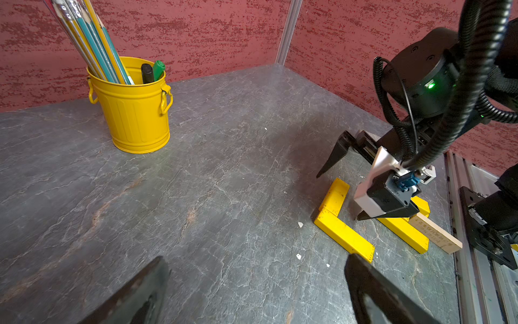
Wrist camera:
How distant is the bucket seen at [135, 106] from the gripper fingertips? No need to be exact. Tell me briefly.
The bucket is 0.27 metres away.
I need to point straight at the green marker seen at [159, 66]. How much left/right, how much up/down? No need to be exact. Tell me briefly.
That's 0.15 metres left and 0.08 metres up.
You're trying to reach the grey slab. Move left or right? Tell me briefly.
Left for the grey slab.
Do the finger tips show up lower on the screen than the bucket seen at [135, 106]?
Yes.
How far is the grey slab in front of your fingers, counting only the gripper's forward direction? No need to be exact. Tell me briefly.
The grey slab is 0.16 metres ahead.
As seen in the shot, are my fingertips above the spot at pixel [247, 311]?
Yes.
